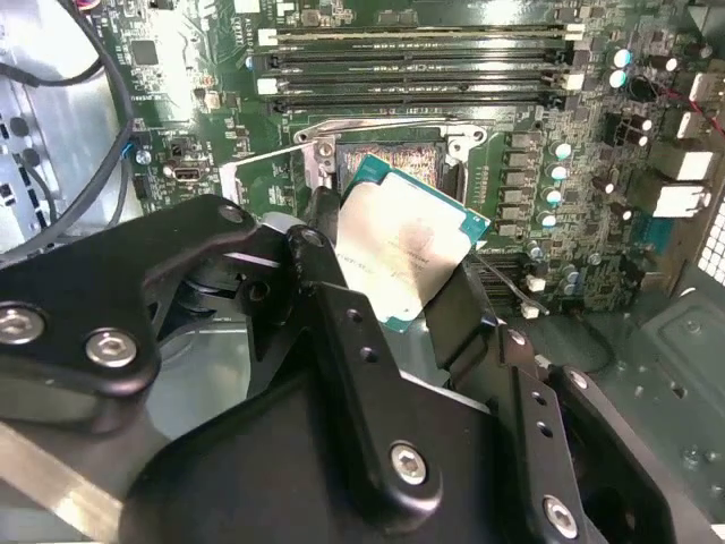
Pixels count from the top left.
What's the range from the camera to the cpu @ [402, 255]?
6 inches

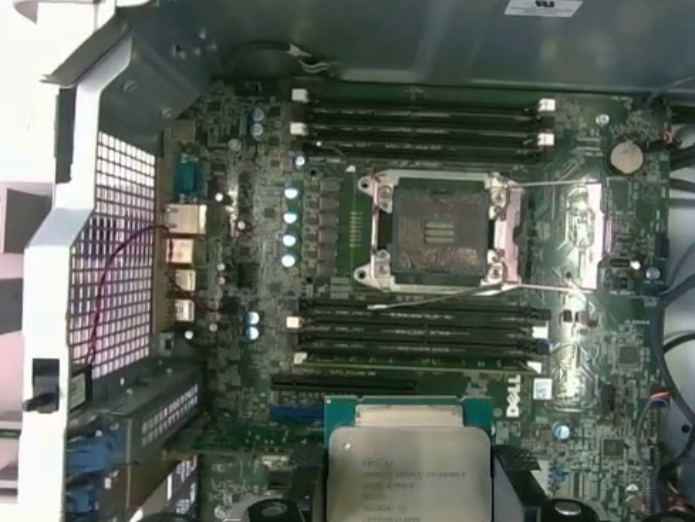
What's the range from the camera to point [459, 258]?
14 inches

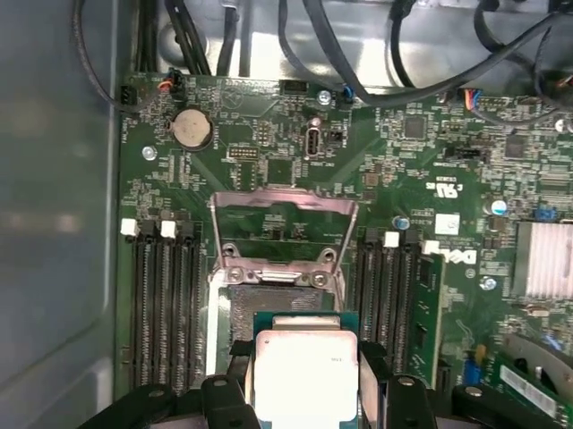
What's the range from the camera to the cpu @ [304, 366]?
5 inches

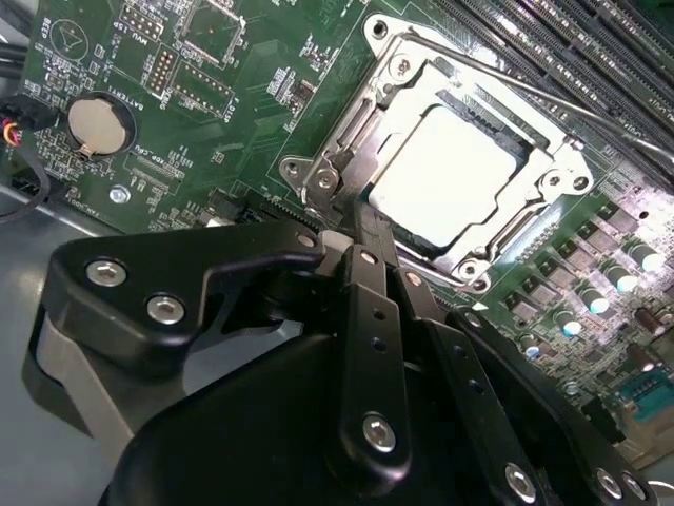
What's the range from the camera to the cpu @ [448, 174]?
6 inches

